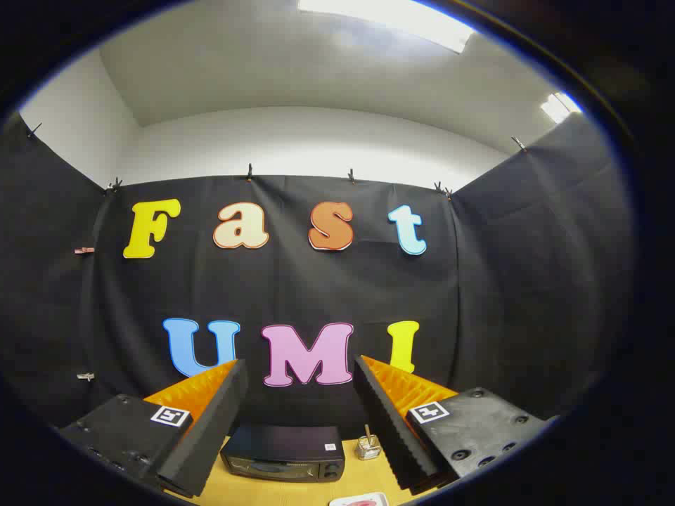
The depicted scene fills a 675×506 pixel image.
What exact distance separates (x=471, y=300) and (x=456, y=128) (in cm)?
219.1

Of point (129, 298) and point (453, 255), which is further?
point (453, 255)

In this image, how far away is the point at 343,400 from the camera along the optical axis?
0.695 m

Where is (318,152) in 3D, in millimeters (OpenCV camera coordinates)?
(-97, -740, 1315)

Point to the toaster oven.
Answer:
(283, 453)

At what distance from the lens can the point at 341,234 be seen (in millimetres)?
923

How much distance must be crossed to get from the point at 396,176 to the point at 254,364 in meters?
1.404

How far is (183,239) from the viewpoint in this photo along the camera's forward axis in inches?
30.01

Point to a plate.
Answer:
(359, 500)

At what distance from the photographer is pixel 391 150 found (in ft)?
4.778

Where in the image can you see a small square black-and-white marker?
[170, 415]

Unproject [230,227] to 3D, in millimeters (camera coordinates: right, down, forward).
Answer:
(-421, -120, 828)

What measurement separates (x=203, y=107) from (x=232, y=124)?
49.4 centimetres

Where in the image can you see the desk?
(240,488)

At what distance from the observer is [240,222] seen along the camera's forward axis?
845mm

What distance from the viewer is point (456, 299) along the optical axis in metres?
0.958

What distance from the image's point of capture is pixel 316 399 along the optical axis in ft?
2.227

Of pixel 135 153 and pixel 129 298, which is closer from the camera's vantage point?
pixel 129 298

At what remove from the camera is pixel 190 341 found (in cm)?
65.5

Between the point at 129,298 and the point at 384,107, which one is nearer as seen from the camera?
the point at 129,298

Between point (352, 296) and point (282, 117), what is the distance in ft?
5.124
